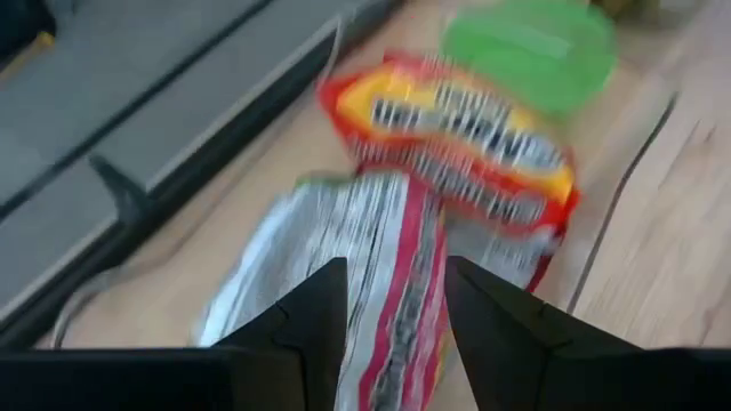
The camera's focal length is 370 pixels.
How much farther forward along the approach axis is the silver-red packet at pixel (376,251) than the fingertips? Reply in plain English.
The forward offset of the silver-red packet at pixel (376,251) from the gripper's fingertips along the approach axis is 5.0 cm.
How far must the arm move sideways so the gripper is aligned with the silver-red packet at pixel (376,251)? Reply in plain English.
Compared with the fingertips, the silver-red packet at pixel (376,251) sits off to the side by 0.7 cm to the left.
